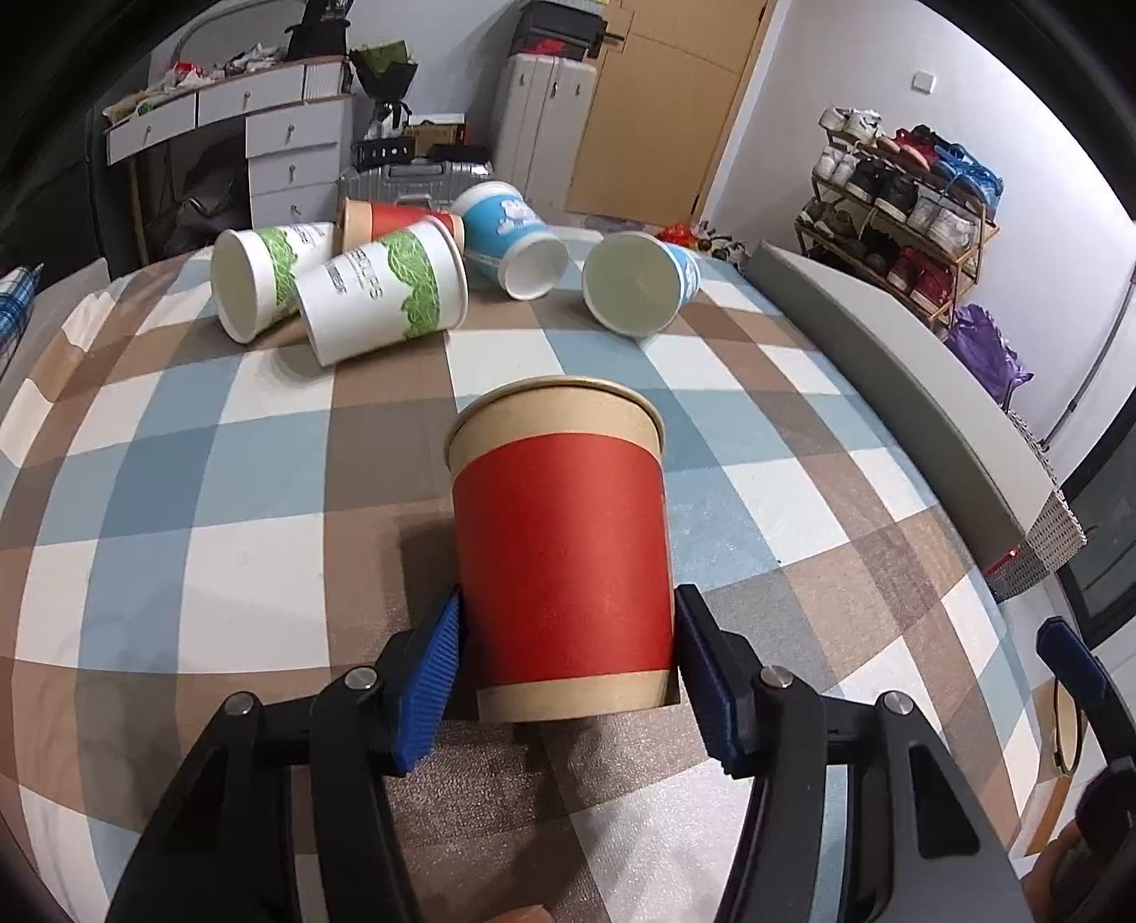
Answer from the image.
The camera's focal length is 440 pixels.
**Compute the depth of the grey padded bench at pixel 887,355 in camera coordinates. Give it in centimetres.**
Around 31.7 centimetres

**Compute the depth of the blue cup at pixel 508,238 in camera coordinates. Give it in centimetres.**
Around 27.8 centimetres

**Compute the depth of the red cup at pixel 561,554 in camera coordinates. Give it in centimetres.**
Around 9.8 centimetres

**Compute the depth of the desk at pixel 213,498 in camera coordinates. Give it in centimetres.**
Around 15.6 centimetres

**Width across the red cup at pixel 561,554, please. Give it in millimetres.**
Around 56 millimetres

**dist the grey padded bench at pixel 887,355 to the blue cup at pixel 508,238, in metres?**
Around 0.349 metres

